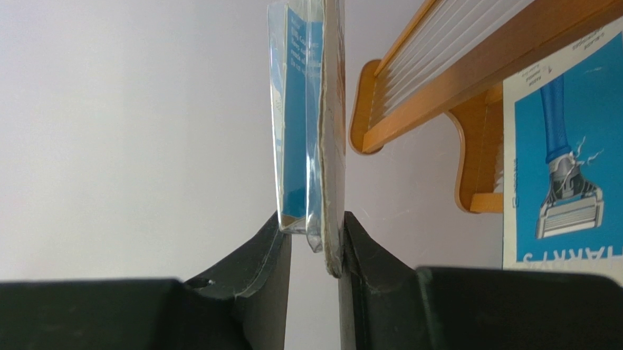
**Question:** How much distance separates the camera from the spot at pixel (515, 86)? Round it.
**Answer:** about 29 centimeters

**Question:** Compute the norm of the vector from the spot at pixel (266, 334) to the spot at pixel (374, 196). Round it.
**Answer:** about 46 centimeters

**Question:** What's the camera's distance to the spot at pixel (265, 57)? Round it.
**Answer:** about 45 centimeters

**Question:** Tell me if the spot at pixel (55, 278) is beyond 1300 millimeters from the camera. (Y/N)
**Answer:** N

